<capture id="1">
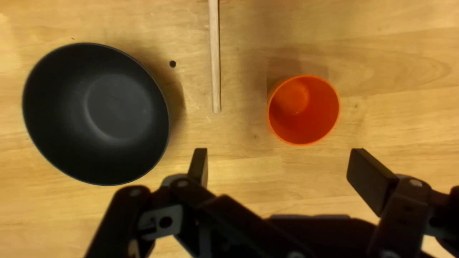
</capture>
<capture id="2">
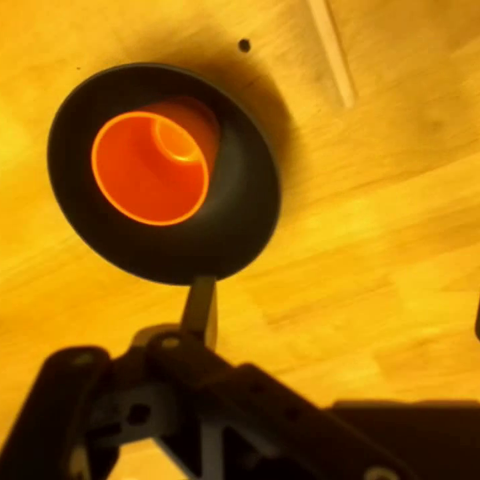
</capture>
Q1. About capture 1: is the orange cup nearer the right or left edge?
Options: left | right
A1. right

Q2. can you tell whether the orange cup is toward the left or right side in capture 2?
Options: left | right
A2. left

